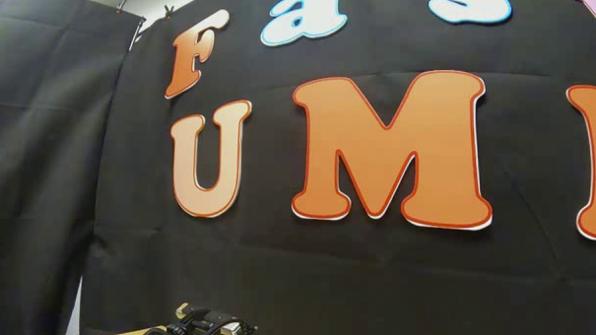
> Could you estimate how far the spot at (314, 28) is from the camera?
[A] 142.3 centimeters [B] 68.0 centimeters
[B] 68.0 centimeters
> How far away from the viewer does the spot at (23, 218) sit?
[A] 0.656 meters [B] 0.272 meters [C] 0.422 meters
[A] 0.656 meters
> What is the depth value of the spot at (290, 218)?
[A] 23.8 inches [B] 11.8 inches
[A] 23.8 inches
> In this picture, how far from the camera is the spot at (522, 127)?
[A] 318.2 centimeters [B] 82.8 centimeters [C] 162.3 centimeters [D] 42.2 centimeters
[D] 42.2 centimeters
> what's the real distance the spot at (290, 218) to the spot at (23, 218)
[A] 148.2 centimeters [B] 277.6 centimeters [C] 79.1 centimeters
[C] 79.1 centimeters
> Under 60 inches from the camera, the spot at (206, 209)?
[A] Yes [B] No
[A] Yes
